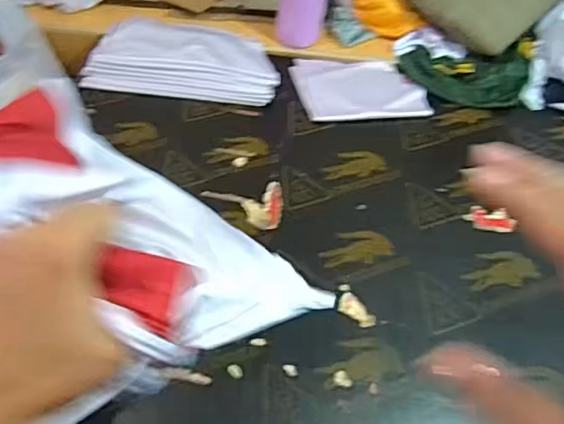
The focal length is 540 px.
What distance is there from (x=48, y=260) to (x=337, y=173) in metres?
0.69

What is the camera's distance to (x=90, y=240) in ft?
0.99

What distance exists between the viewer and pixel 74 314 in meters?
0.28

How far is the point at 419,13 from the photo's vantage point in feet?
3.62

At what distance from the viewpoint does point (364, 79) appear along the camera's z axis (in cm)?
108.2

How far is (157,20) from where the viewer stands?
1.10 metres

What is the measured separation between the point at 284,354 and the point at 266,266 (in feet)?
0.40

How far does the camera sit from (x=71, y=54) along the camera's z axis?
1106 mm

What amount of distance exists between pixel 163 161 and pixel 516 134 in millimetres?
610

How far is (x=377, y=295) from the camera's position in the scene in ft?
2.65

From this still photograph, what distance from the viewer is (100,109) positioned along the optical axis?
0.95 m

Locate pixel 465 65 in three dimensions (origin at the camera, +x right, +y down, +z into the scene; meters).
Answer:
(0.352, -0.296, 1.108)

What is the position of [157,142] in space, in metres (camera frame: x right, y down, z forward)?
(-0.217, -0.121, 0.901)

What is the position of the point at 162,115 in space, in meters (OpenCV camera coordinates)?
(-0.220, -0.176, 0.950)

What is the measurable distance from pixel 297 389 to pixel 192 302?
0.532ft

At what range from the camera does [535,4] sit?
1.07m

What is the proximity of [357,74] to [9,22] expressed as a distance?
2.261ft
